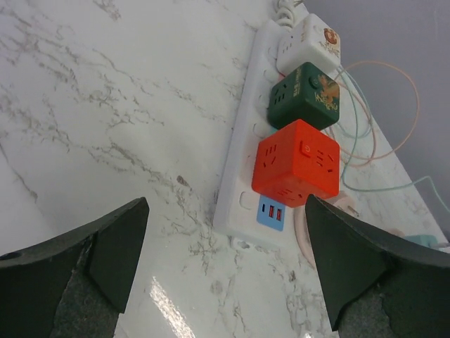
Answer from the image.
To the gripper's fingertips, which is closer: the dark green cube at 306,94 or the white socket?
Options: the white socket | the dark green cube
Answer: the dark green cube
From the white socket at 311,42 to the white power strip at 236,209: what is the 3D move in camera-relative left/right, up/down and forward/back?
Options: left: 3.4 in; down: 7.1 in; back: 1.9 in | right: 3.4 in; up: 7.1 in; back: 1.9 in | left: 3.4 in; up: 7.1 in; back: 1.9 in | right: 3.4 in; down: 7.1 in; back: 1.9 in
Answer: left: 3.4 in; down: 7.1 in; back: 1.9 in
